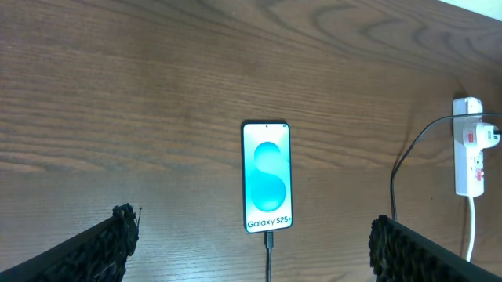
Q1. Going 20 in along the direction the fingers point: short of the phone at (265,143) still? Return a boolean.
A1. false

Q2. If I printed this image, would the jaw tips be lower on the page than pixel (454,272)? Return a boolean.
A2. false

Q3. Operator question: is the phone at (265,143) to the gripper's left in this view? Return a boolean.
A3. false

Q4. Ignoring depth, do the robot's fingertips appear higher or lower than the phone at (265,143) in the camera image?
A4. lower

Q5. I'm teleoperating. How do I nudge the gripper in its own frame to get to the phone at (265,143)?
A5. right: 0.7 in, down: 3.7 in, forward: 10.3 in

